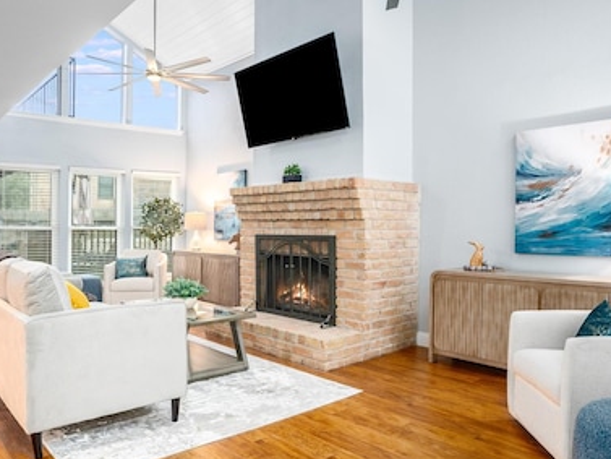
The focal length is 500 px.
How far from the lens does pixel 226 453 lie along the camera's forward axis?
250 centimetres

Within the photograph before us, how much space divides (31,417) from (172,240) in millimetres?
6323

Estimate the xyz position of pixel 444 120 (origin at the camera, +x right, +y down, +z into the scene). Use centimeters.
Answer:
(128, -101, 483)

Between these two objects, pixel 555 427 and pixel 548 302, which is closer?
pixel 555 427

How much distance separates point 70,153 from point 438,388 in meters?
6.51

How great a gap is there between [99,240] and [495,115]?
6160 mm

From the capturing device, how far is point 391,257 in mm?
4632

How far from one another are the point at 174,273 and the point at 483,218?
457cm

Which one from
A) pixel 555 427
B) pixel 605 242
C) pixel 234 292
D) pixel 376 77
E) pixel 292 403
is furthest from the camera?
pixel 234 292

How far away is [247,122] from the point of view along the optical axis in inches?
214

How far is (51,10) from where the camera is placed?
301cm

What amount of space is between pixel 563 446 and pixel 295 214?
303 centimetres

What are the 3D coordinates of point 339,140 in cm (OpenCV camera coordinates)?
(30, -82, 467)

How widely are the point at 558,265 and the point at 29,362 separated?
382cm

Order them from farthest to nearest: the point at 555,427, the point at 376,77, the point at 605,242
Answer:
the point at 376,77 > the point at 605,242 > the point at 555,427

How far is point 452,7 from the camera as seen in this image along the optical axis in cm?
477

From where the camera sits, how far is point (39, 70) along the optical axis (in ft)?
13.4

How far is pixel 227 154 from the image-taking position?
7.79 m

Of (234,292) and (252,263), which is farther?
(234,292)

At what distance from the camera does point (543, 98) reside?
13.9 feet

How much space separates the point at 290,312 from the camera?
495 centimetres

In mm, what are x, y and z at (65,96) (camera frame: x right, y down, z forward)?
(-3804, -2096, 7641)
